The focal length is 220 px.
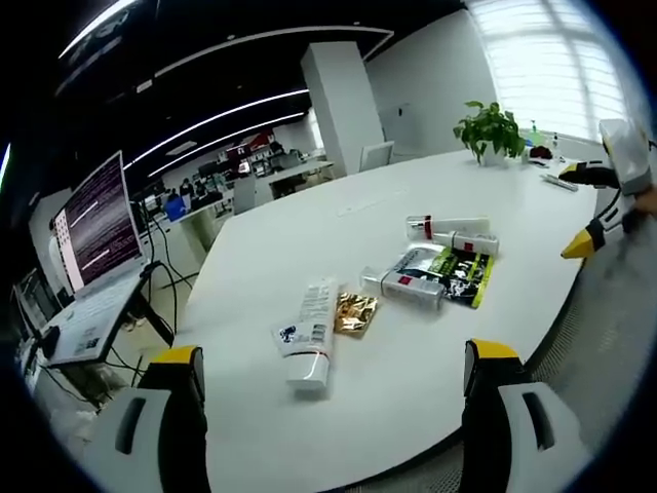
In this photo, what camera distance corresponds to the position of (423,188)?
0.681 meters

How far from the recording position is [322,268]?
1.315 ft

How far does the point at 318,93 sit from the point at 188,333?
321.3 cm

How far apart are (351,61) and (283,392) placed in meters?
3.475

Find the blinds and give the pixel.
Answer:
(559, 62)

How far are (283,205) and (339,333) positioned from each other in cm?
79.5

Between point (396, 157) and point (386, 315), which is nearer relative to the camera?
point (386, 315)

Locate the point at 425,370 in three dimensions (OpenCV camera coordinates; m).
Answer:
(0.092, 0.124, 0.176)

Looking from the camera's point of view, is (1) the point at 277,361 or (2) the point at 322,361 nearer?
(2) the point at 322,361

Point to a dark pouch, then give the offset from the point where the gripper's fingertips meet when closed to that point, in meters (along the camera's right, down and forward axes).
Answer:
(459, 272), offset (0.188, -0.011, 0.154)

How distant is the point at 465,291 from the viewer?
0.247 meters

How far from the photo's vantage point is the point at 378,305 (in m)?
0.279

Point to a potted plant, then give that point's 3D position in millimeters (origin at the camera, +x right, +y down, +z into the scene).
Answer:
(489, 130), at (704, -519, 686)

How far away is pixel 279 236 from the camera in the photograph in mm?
612

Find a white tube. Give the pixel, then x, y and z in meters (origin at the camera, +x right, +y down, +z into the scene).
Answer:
(307, 334), at (-0.029, 0.099, 0.227)

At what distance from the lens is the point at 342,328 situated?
0.844ft

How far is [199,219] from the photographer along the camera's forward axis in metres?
2.511

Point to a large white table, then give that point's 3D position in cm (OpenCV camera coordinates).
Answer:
(309, 231), at (-6.4, -3.9, 58.2)

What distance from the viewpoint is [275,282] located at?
396mm

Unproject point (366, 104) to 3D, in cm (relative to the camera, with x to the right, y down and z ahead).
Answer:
(48.2, -202.2, 259.9)

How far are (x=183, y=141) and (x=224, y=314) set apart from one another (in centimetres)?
622.8

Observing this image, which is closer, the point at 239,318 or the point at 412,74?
the point at 239,318

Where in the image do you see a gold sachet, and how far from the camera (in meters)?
(355, 311), 0.274 meters
